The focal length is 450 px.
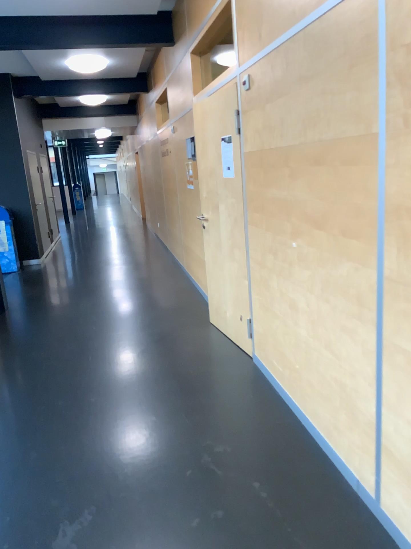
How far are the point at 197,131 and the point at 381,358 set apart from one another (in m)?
2.64

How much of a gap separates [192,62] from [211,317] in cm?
251

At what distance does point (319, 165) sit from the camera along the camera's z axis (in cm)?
204

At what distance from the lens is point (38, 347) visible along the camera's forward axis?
4.09 meters

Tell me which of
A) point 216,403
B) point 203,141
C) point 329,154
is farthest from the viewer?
point 203,141

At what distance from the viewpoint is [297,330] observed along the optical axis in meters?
2.54

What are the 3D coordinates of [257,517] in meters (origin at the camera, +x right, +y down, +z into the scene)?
(0.22, 1.06, 1.94)

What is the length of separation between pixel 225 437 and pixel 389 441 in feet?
3.37

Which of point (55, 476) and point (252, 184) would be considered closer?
point (55, 476)

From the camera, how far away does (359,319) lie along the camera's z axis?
184 centimetres

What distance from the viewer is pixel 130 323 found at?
448 centimetres

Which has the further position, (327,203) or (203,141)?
(203,141)

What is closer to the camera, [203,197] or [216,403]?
[216,403]

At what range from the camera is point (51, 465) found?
2.40 metres

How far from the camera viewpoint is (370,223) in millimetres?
1677

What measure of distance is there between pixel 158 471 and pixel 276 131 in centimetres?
190

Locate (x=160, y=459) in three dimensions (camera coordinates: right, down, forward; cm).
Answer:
(-23, 100, 238)

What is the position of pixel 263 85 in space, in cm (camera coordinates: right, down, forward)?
(34, -104, 258)

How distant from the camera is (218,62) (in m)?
4.20

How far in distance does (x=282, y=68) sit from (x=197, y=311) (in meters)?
2.90

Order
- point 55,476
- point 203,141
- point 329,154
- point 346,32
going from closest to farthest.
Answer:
point 346,32, point 329,154, point 55,476, point 203,141

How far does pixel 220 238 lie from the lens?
12.7 feet

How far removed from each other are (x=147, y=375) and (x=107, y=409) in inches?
19.9
